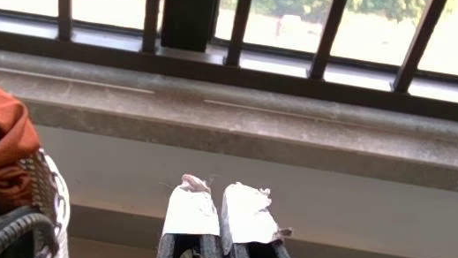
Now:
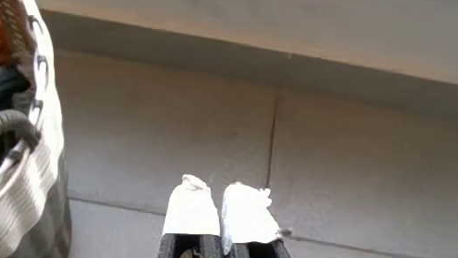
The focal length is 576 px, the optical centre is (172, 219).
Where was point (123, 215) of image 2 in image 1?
out of view
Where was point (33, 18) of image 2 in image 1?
[55, 174]
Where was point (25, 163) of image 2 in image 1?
out of view
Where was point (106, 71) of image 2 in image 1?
[96, 250]
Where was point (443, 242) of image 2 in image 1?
out of view
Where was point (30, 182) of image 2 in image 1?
out of view
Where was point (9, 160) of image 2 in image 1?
out of view
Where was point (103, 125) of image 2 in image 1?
out of view
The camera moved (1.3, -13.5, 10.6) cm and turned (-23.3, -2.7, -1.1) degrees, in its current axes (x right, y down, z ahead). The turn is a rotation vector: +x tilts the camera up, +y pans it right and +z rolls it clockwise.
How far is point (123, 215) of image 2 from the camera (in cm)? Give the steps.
In image 1: out of view, so can't triangulate
Depth: about 77.1 cm
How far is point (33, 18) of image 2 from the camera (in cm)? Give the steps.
In image 1: (55, 174)
Lens distortion: small
Without the rotation = (55, 174) rotated by (23.3, 2.7, 1.1) degrees = (74, -85)
Shift in y = -85 - 18 = -103 px
Pixels from centre = -85 - 219 = -304 px
Depth = (focal length * move down - pixels from centre * move ahead) / shift = (576 * (-13.5) - (-304) * 10.6) / (-103) = (-7776 - (-3222.4)) / (-103) = -4553.6 / (-103) = 44.2 cm
